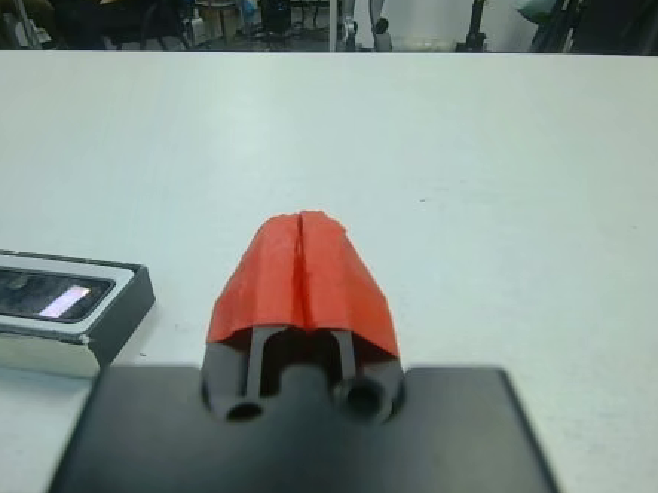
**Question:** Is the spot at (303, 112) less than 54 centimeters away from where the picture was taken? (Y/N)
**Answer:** Y

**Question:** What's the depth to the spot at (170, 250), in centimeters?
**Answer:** 24

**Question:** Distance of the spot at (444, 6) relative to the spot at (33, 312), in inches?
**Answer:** 105

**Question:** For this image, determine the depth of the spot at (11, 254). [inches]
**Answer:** 8

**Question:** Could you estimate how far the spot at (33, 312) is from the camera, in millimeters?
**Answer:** 165

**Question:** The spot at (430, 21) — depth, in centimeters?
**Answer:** 246

